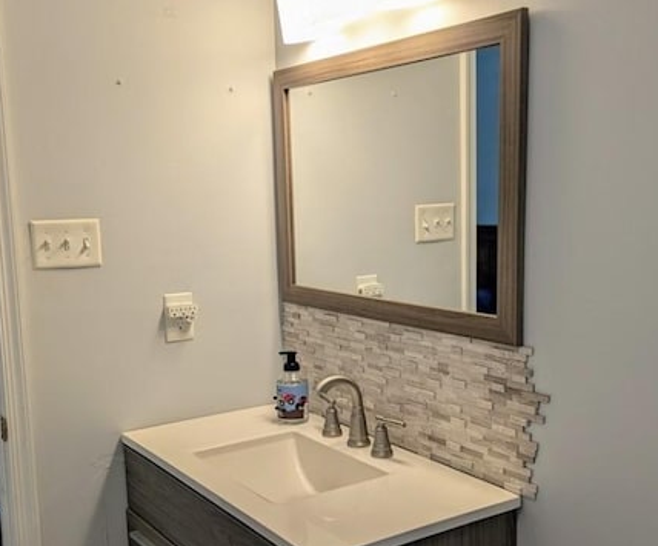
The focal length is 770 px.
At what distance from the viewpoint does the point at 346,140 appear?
6.17 ft

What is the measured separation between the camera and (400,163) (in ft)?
5.72

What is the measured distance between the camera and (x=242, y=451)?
1.81 meters

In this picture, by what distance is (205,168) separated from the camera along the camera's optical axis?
6.45 feet

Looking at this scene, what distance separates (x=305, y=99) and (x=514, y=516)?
3.62 ft

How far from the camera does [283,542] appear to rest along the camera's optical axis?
128 centimetres

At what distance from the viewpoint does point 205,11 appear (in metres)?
1.94

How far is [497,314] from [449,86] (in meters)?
0.46

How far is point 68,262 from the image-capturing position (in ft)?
5.84

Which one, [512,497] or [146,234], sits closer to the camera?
[512,497]

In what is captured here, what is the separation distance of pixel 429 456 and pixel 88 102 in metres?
1.13

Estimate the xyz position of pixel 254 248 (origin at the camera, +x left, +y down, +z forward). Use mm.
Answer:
(202, -66, 2068)

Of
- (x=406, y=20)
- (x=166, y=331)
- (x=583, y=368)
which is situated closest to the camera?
(x=583, y=368)

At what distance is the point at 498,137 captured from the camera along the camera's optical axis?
1.45 m

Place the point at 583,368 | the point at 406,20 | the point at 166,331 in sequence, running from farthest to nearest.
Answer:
the point at 166,331
the point at 406,20
the point at 583,368

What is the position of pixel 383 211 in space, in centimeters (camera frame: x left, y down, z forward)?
(-13, -14, 181)

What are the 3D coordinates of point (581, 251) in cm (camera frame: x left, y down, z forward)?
(-43, -4, 133)

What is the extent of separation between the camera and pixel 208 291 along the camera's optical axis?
200 cm

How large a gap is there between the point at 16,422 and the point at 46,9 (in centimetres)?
95

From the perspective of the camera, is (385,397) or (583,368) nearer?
(583,368)

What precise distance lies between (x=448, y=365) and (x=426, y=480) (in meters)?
0.24

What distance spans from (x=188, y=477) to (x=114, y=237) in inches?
24.6

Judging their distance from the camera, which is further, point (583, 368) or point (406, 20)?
point (406, 20)
